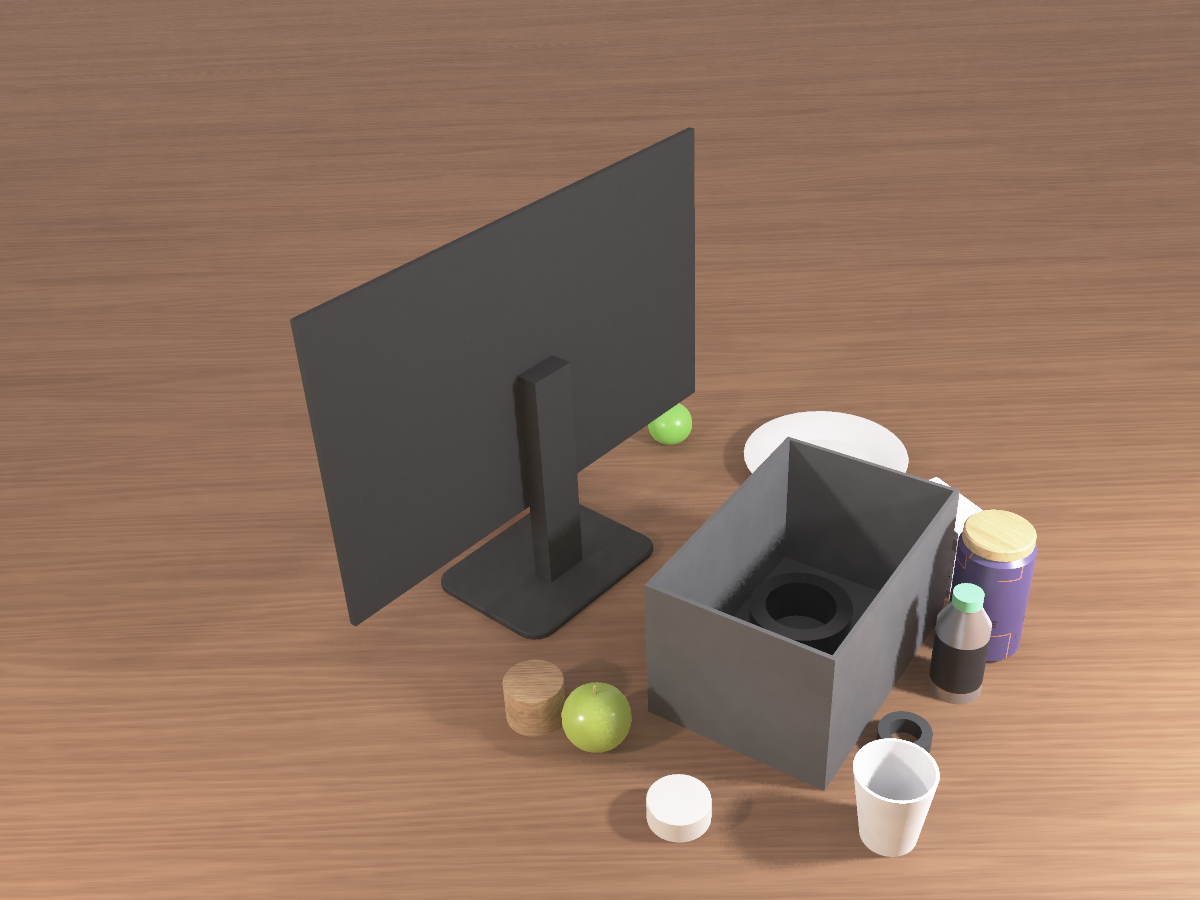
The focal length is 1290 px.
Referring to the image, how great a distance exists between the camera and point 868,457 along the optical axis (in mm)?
1686

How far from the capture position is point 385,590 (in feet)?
4.309

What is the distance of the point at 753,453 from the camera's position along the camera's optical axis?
1.683 meters

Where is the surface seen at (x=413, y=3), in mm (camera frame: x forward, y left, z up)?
(3651, 530, 1268)

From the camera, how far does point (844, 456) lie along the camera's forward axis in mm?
1401

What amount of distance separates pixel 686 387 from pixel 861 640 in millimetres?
520

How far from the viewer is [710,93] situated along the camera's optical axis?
9.549ft

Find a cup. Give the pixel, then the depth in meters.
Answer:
(893,780), 1.190 meters

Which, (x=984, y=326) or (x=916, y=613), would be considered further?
(x=984, y=326)

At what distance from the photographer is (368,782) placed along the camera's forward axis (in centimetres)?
126.7

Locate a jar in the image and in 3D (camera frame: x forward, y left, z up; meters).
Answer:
[998, 572], at (1.295, -0.402, -0.123)

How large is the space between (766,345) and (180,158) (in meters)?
1.442

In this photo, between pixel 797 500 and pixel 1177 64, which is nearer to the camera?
pixel 797 500

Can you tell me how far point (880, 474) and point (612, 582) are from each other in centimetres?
33.2

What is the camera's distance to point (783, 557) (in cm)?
152.4

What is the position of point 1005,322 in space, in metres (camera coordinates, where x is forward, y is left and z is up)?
(1.978, -0.624, 0.196)

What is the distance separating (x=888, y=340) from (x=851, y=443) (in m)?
0.300

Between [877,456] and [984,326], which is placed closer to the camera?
[877,456]

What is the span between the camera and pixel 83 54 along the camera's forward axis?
3.371 metres
